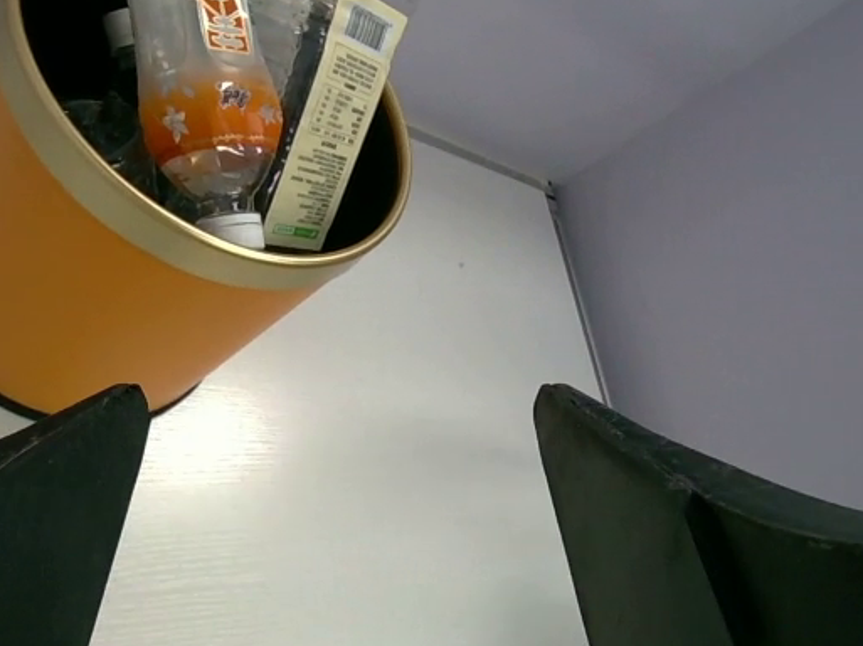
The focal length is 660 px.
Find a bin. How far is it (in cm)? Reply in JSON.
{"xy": [63, 288], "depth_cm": 32.4}
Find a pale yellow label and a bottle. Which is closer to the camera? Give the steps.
Pale yellow label: at (365, 32), depth ≈ 33.4 cm
Bottle: at (209, 96), depth ≈ 27.7 cm
Depths: 27.7 < 33.4
Closer to the camera: bottle
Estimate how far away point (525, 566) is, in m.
0.695
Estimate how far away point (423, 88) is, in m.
0.851
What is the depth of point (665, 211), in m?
0.944
